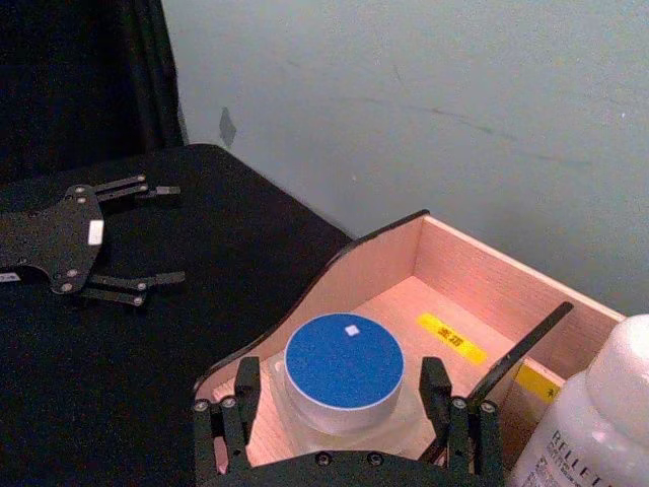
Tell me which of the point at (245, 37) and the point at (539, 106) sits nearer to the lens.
the point at (539, 106)
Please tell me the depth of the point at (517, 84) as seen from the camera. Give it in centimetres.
28.5 centimeters
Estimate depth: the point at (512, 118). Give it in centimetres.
29.6 centimeters
